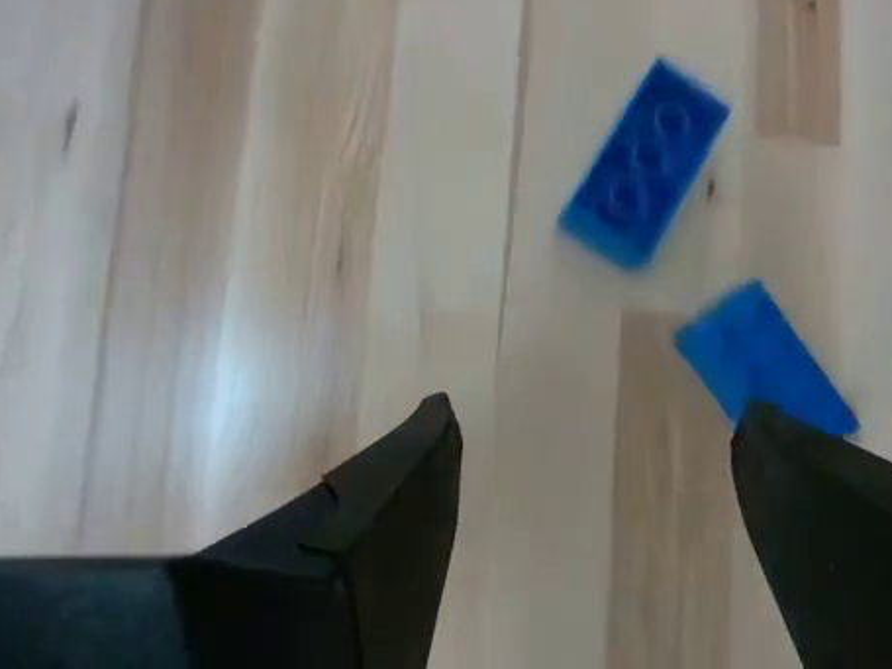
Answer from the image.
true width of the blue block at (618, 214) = 31 mm
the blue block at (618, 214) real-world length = 68 mm
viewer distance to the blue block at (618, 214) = 207 mm
